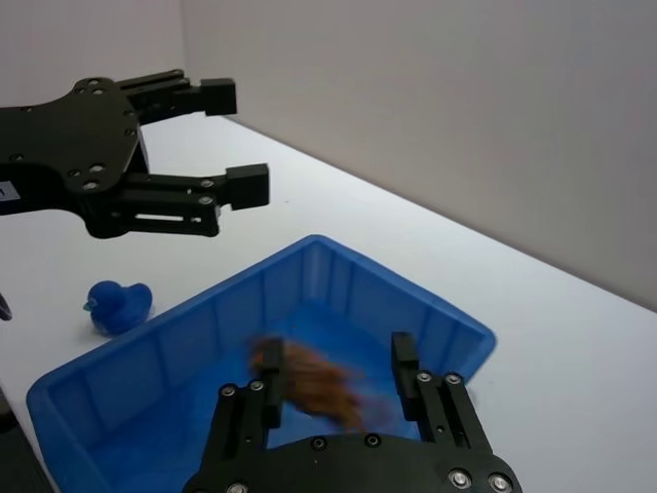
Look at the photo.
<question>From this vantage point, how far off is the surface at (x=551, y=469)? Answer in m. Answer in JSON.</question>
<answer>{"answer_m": 0.279}</answer>
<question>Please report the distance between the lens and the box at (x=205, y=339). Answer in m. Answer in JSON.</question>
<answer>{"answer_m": 0.302}</answer>
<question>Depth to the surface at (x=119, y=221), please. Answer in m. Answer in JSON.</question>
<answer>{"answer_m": 0.164}</answer>
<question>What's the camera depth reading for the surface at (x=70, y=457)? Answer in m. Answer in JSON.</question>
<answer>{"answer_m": 0.193}</answer>
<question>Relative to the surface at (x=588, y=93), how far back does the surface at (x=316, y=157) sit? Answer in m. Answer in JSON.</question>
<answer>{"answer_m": 0.276}</answer>
